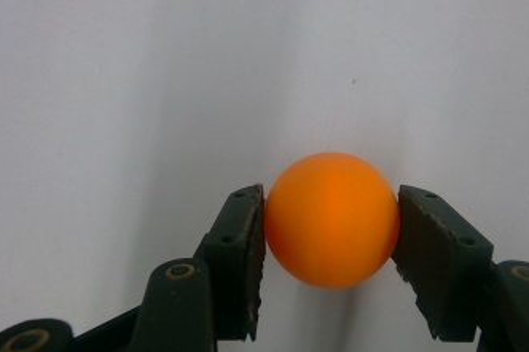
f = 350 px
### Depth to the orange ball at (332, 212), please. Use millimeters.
84 mm

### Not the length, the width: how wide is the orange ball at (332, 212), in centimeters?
3.6 cm

